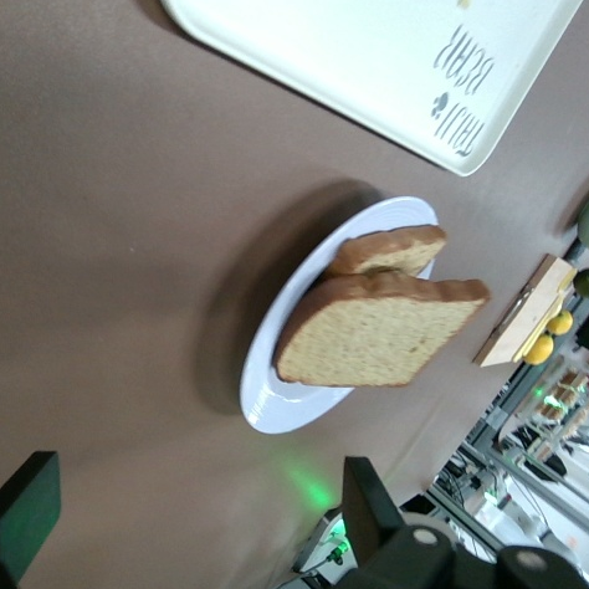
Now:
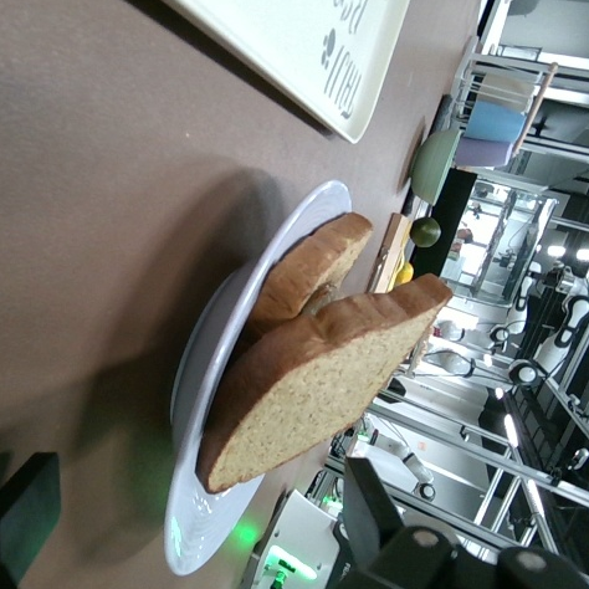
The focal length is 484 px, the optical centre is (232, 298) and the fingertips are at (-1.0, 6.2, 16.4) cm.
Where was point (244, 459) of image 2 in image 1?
[305, 361]
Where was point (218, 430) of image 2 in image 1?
[288, 329]
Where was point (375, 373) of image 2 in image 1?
[417, 340]
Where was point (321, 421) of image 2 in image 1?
[368, 362]
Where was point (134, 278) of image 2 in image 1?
[262, 226]
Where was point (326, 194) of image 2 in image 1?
[403, 205]
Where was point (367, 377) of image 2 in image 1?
[408, 339]
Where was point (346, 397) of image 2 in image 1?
[389, 349]
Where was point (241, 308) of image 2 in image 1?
[314, 256]
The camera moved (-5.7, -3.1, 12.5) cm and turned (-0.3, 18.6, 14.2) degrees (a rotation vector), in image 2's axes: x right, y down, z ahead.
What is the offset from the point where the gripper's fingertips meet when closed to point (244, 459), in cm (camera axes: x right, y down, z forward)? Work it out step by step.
Same point in image 1: (305, 361)
Lens distortion: small
Without the rotation = (305, 361) rotated by (0.3, -18.6, -14.2) degrees = (161, 358)
Disparity in y = 358 − 459 = -101 px
Pixels from centre = 358 − 298 = 60 px
Depth = (focal length × move down − pixels from centre × move ahead) / disparity = (484 × (-3.1) − 60 × 12.5) / (-101) = (-1500.4 − 750) / (-101) = -2250.4 / (-101) = 22.3 cm
Right of the camera = (x − centre x) × depth / focal length = (244 − 232) × 22.3 / 484 = 0.6 cm
Down from the camera = (y − centre y) × depth / focal length = (459 − 298) × 22.3 / 484 = 7.4 cm
Offset = (right, down, depth) − fingertips = (0.6, 7.4, 22.3) − (-1.0, 6.2, 16.4) = (1.6, 1.2, 5.9) cm
If I closed now, would that point be between the fingertips? no
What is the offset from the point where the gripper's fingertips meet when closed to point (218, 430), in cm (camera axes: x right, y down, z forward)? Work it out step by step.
Same point in image 1: (288, 329)
Lens distortion: small
Without the rotation = (288, 329) rotated by (0.3, -18.6, -14.2) degrees = (137, 332)
Disparity in y = 332 − 430 = -98 px
Pixels from centre = 332 − 298 = 34 px
Depth = (focal length × move down − pixels from centre × move ahead) / disparity = (484 × (-3.1) − 34 × 12.5) / (-98) = (-1500.4 − 425) / (-98) = -1925.4 / (-98) = 19.6 cm
Right of the camera = (x − centre x) × depth / focal length = (218 − 232) × 19.6 / 484 = -0.6 cm
Down from the camera = (y − centre y) × depth / focal length = (430 − 298) × 19.6 / 484 = 5.3 cm
Offset = (right, down, depth) − fingertips = (-0.6, 5.3, 19.6) − (-1.0, 6.2, 16.4) = (0.4, -0.9, 3.2) cm
If I closed now, would that point be between the fingertips? no
